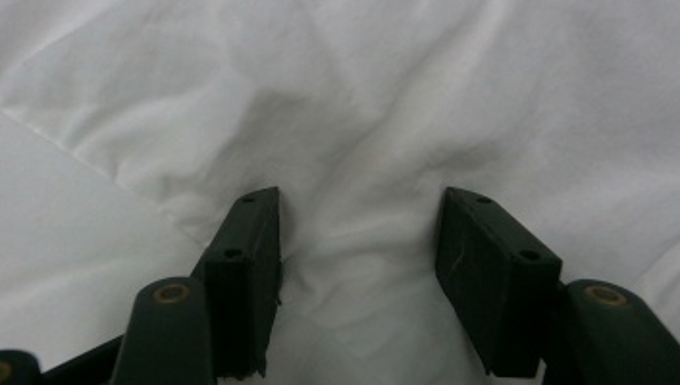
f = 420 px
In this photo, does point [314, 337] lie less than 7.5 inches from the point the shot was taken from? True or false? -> True.
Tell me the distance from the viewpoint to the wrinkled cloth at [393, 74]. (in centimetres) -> 12.4 centimetres.
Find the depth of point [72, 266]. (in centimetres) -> 12.9 centimetres.
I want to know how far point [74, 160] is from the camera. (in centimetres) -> 13.1 centimetres.
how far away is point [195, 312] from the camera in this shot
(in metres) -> 0.063 metres.
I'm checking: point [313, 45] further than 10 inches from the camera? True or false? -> False.
